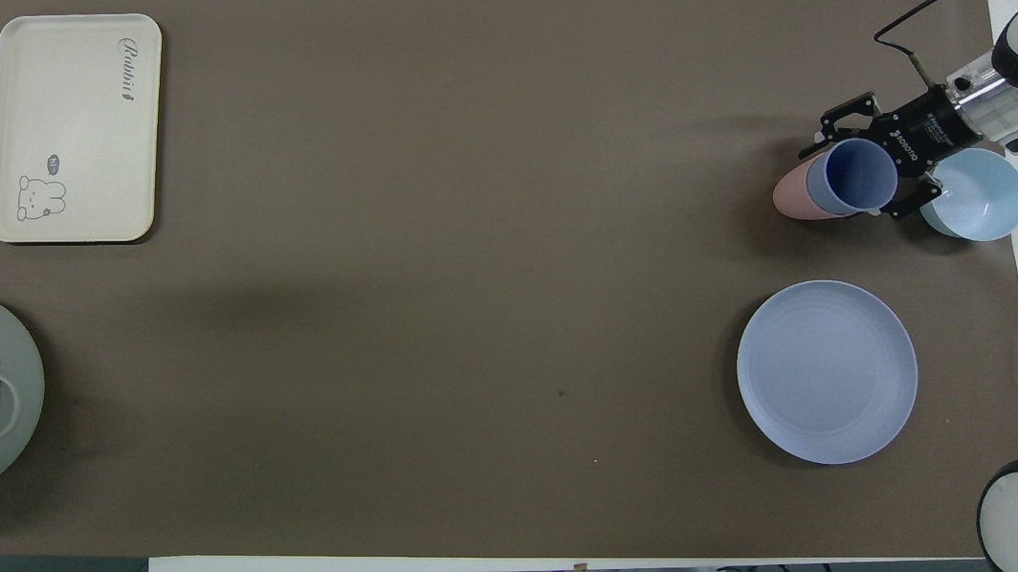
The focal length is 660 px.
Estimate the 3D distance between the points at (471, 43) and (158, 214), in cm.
47.0
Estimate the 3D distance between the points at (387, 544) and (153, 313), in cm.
41.6
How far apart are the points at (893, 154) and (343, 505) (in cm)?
76.9
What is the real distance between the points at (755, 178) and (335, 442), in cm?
64.7
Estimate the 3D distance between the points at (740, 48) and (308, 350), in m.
0.702
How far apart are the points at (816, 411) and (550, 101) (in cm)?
51.7
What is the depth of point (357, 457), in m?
0.821
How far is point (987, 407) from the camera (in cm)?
83.4
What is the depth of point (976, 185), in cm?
85.4
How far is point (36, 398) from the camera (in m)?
0.793
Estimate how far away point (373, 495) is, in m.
0.818
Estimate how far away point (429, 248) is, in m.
0.855
